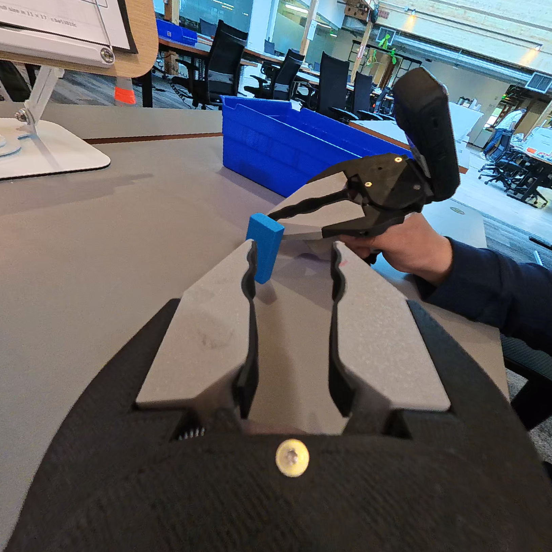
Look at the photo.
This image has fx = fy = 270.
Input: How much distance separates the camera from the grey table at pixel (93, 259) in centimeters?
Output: 24.0
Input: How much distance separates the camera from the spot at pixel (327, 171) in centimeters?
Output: 27.4
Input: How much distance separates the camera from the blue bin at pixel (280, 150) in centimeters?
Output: 39.0
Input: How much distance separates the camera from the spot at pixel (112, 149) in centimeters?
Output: 40.8
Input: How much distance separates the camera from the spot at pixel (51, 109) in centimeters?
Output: 46.8
